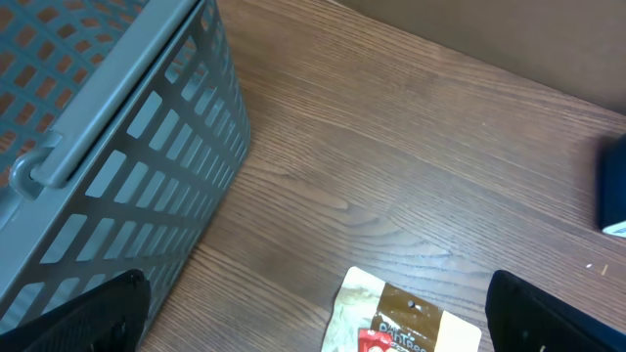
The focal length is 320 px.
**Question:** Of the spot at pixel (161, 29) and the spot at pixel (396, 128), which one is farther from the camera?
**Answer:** the spot at pixel (396, 128)

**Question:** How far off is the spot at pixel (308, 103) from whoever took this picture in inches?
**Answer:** 16.8 inches

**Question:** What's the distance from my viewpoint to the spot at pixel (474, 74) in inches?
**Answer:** 16.8 inches

